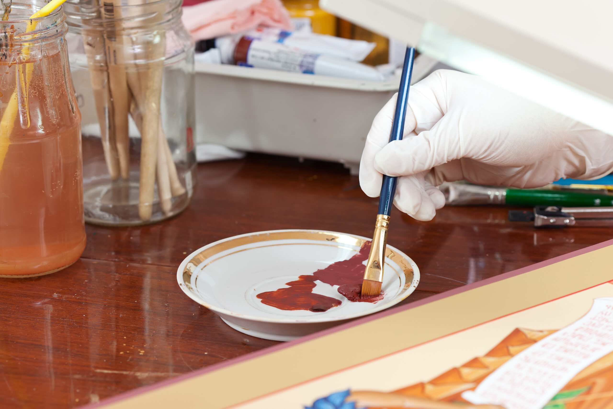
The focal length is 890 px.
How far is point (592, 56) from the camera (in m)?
0.37
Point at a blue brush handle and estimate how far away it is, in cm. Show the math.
Location: (398, 130)
Edges: (384, 213), (411, 46)
Span in the image = √((411 - 384)² + (213 - 46)²) = 169 px
Actual span ≈ 9.8 cm
Distance = focal length · actual span / span in the image = 890 · 9.8 / 169 = 51.6 cm
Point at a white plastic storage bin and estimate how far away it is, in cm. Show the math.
Location: (291, 110)
Edges: (197, 108), (429, 72)
Span in the image = √((429 - 197)² + (108 - 72)²) = 235 px
Actual span ≈ 18.5 cm
Distance = focal length · actual span / span in the image = 890 · 18.5 / 235 = 70.1 cm
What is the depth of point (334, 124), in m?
0.70
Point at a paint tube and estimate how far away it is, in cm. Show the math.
Location: (291, 60)
Edges: (218, 46), (384, 76)
Span in the image = √((384 - 218)² + (76 - 46)²) = 169 px
Actual span ≈ 13.5 cm
Distance = focal length · actual span / span in the image = 890 · 13.5 / 169 = 71.1 cm
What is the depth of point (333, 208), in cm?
66.1
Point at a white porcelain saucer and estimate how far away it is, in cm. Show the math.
Location: (277, 267)
Edges: (178, 281), (417, 278)
Span in the image = √((417 - 178)² + (281 - 278)²) = 239 px
Actual span ≈ 14.1 cm
Distance = focal length · actual span / span in the image = 890 · 14.1 / 239 = 52.5 cm
